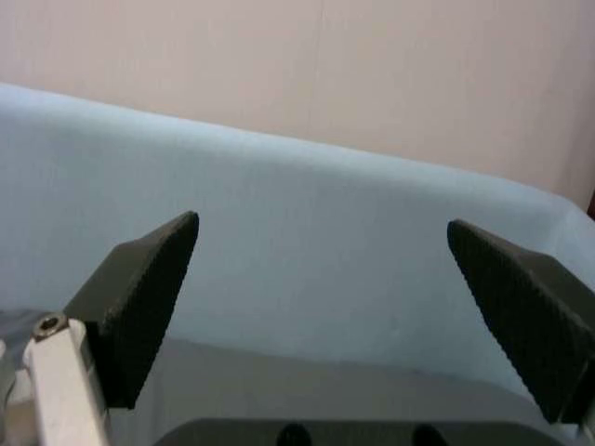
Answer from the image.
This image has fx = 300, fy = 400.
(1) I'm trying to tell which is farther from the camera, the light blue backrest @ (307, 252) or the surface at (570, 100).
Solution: The surface at (570, 100).
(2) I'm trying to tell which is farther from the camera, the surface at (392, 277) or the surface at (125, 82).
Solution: The surface at (125, 82).
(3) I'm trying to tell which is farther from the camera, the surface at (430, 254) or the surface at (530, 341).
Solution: The surface at (430, 254).
